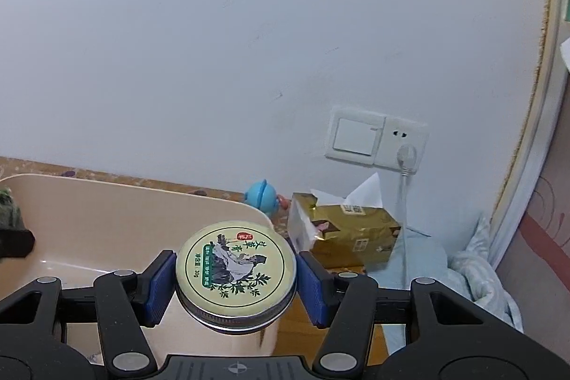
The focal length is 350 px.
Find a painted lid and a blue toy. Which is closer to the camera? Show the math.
Painted lid: at (236, 269), depth ≈ 13.0 cm
Blue toy: at (262, 196), depth ≈ 49.1 cm
Compare the depths: 13.0 < 49.1
Closer: painted lid
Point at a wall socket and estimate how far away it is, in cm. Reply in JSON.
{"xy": [398, 133], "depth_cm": 53.8}
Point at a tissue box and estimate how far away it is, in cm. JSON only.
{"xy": [343, 234], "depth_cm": 41.8}
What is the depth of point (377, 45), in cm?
48.6
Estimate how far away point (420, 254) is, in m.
0.53
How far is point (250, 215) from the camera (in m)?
0.34
